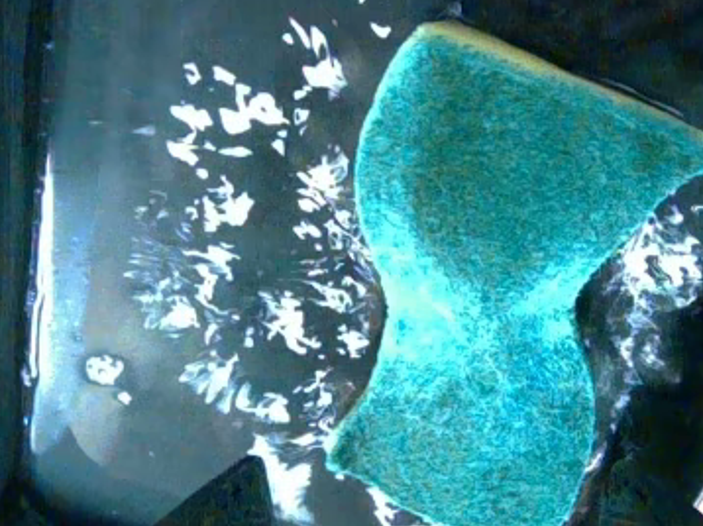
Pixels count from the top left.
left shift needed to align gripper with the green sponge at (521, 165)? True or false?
false
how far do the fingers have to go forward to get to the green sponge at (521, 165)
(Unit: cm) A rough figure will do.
~5 cm
